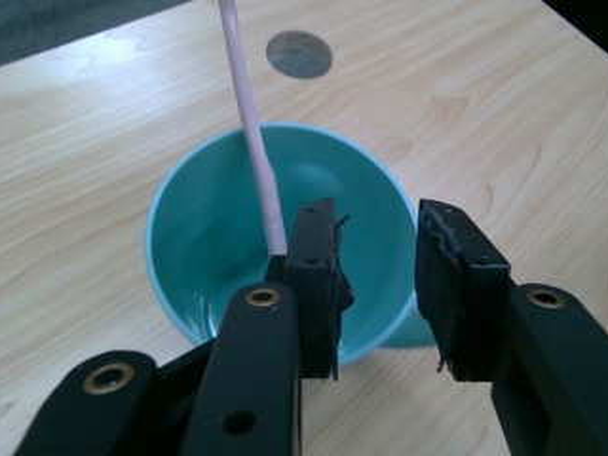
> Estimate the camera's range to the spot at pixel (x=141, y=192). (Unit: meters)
0.248 m
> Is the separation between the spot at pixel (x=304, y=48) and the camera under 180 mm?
no
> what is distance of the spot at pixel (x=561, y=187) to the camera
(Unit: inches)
11.4 in
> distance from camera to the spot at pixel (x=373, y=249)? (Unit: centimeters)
16.7 cm
